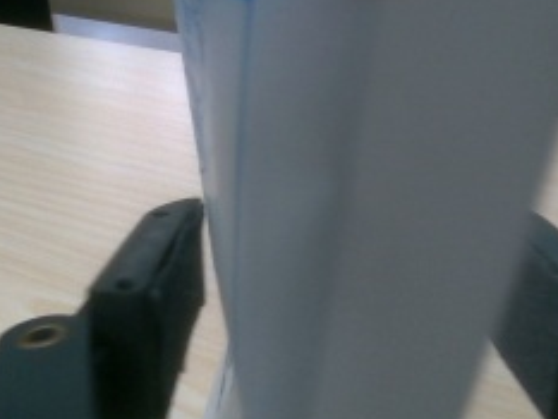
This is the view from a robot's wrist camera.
- pixel (15,68) to pixel (27,152) straight line (inches): 6.8
- 3D distance between pixel (3,288) and pixel (111,221) (inches): 2.4
- camera-to-pixel (3,288) distance (inches): 9.0
- distance camera to pixel (552,204) (inches): 11.5
- distance camera to pixel (142,314) (inches): 2.7
- estimated depth of pixel (27,152) (inches): 13.0
